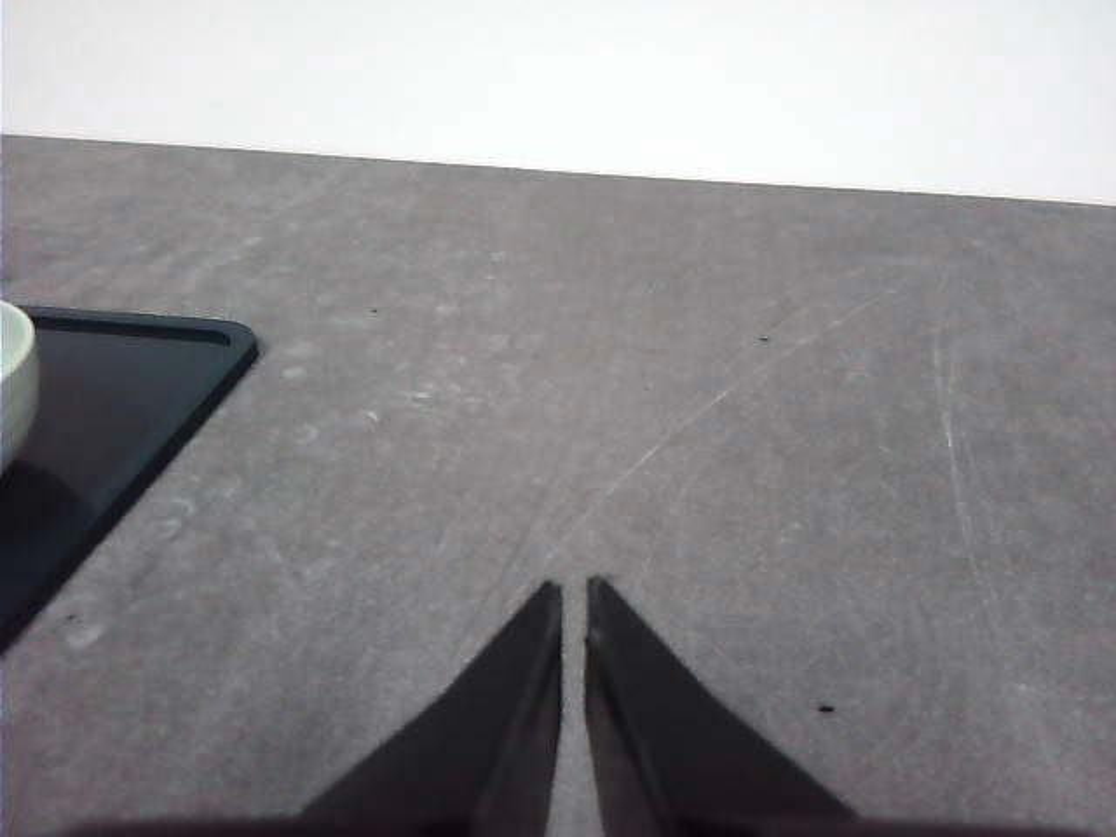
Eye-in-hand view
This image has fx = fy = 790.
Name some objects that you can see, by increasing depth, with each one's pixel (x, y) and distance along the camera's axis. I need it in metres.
1. white bowl: [18, 356], 0.281 m
2. black tray: [121, 394], 0.370 m

